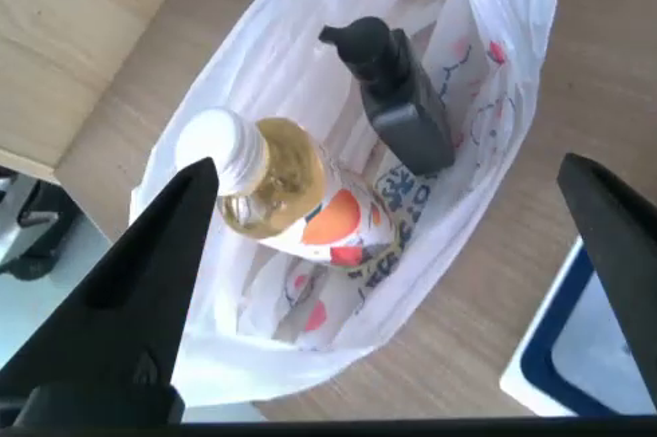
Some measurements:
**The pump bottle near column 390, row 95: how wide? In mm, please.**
44 mm, roughly.

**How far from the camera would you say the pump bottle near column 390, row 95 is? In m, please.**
0.263 m, roughly.

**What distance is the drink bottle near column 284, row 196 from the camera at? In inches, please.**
Roughly 8.7 in from the viewpoint.

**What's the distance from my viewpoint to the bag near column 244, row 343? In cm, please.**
30.4 cm or so.

